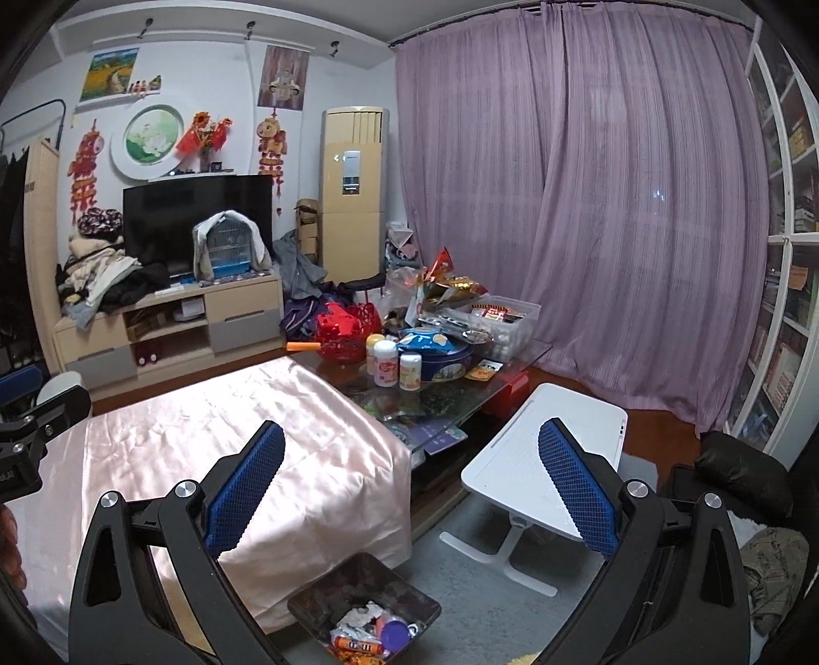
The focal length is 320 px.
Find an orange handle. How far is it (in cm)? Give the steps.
Location: (291, 345)
Opposite edges: (286, 347), (320, 347)
Size in pixels = 320 - 286 = 34 px
Physical size ≈ 9.2 cm
Distance = focal length × physical size / size in pixels = 320 × 9.2 / 34 = 86.6 cm
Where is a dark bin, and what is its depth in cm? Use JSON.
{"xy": [359, 580], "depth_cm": 48.3}
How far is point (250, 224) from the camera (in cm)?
162.5
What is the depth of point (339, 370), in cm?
84.7
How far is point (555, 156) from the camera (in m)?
1.388
